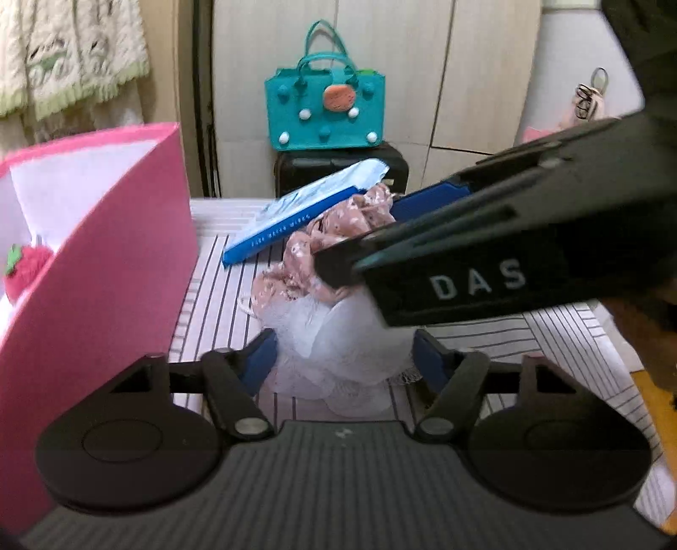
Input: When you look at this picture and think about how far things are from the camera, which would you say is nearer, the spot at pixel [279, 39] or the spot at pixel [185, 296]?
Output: spot at pixel [185, 296]
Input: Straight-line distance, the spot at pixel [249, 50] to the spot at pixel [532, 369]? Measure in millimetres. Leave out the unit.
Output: 952
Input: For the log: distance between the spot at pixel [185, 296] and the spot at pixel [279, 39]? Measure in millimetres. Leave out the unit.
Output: 822
